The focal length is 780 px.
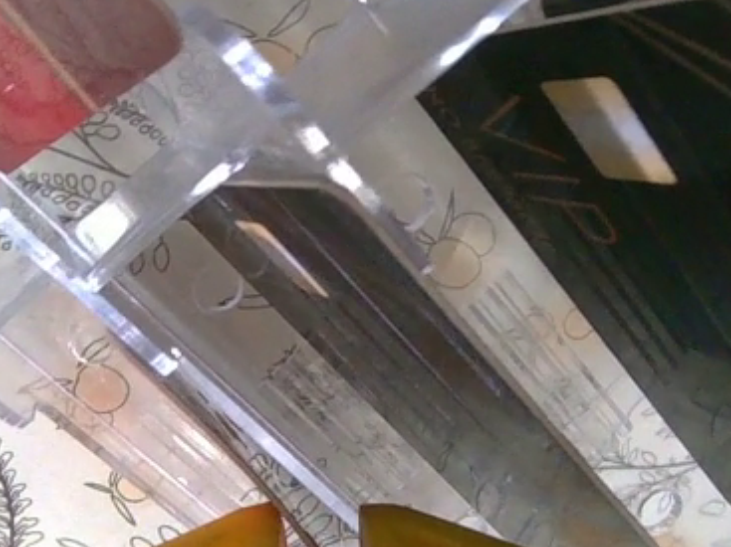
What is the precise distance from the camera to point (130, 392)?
0.437ft

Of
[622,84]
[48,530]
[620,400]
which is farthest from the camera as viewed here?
[620,400]

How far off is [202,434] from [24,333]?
36mm

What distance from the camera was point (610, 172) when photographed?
70 millimetres

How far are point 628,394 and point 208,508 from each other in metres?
0.088

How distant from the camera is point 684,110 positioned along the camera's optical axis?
0.056 meters

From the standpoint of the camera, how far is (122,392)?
0.436 feet

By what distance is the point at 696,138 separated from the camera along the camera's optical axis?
0.189 ft

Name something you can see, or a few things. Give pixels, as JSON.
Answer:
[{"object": "clear tray", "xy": [271, 106]}]

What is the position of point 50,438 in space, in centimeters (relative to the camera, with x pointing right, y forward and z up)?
(-5.4, 13.2, -2.8)

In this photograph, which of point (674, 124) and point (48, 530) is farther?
point (48, 530)

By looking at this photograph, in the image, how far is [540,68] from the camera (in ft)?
0.208

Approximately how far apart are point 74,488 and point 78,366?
2.3 centimetres

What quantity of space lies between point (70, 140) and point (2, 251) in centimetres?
2.1

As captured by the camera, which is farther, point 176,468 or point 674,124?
point 176,468

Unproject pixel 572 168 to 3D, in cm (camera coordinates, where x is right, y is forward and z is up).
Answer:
(1.9, 7.4, 1.0)

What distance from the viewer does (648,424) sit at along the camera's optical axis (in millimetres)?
169

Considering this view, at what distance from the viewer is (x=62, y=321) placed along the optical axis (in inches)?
4.96
